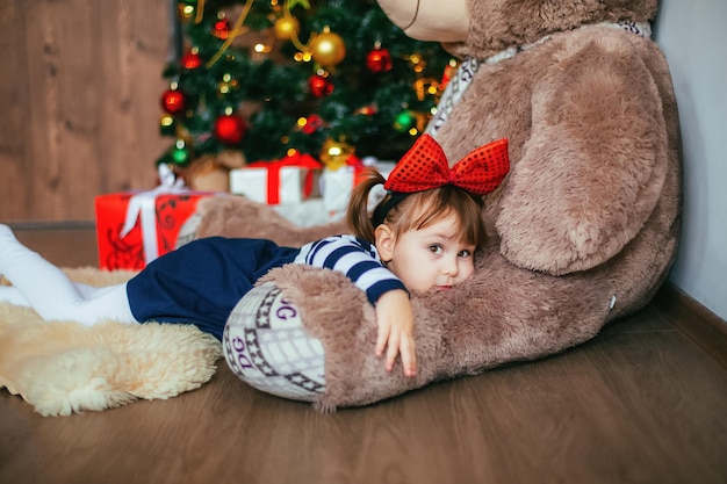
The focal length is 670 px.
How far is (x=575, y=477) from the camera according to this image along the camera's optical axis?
2.57 ft

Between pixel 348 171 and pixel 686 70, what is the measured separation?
3.27 feet

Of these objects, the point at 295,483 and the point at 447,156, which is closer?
the point at 295,483

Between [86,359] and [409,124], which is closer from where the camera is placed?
[86,359]

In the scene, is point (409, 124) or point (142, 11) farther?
point (142, 11)

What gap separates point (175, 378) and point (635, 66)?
36.7 inches

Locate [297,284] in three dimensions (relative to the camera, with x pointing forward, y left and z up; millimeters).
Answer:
(985, 96, -63)

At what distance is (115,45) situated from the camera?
9.07ft

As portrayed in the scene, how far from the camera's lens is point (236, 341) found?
0.98 meters

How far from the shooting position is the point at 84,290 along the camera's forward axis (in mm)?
1421

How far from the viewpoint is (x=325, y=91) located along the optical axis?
7.69 feet

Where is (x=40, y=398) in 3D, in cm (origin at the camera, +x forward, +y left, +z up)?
(96, 46, -22)

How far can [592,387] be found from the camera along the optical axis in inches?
40.6

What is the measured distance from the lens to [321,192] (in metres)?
2.18

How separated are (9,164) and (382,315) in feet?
8.09

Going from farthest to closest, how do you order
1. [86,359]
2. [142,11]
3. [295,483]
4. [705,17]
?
[142,11] → [705,17] → [86,359] → [295,483]

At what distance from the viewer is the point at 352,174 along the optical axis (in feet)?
6.59

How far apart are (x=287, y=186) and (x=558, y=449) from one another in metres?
1.36

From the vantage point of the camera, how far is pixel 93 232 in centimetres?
274

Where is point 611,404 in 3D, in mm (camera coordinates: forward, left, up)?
(971, -358, -235)

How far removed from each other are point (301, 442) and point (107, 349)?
1.25 ft

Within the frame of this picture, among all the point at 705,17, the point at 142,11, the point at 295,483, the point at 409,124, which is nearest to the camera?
the point at 295,483

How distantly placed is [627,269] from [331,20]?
145 cm
